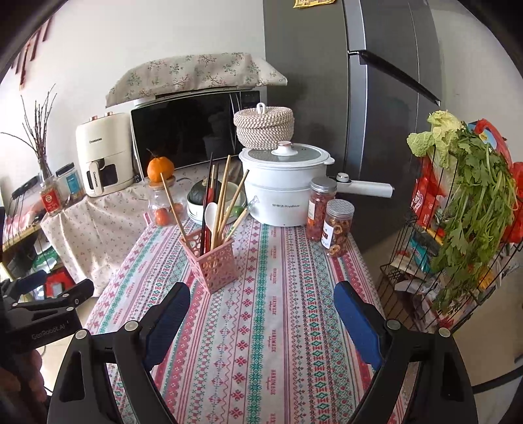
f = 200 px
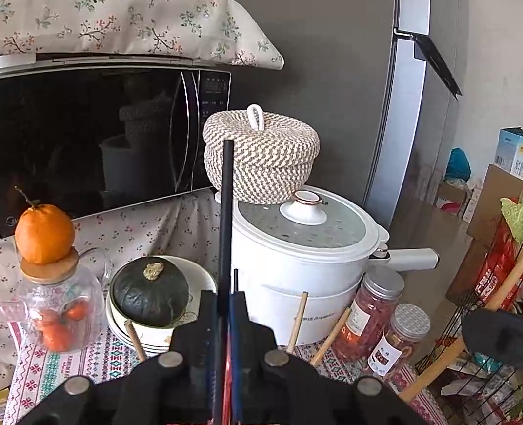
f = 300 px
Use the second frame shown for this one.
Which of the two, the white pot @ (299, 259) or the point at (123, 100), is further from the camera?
the point at (123, 100)
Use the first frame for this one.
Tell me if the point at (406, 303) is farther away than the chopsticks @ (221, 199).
yep
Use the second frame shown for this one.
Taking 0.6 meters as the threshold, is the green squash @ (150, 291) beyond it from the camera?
nope
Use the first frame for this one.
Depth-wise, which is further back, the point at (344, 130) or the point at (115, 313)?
the point at (344, 130)
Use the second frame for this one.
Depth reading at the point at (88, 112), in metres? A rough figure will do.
0.37 meters
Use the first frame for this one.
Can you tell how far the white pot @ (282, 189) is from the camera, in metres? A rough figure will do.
0.44 meters
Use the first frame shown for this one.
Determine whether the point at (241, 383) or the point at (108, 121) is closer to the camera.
the point at (241, 383)
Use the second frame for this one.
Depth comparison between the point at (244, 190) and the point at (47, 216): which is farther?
the point at (244, 190)
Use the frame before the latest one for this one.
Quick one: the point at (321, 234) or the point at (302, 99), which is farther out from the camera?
the point at (302, 99)
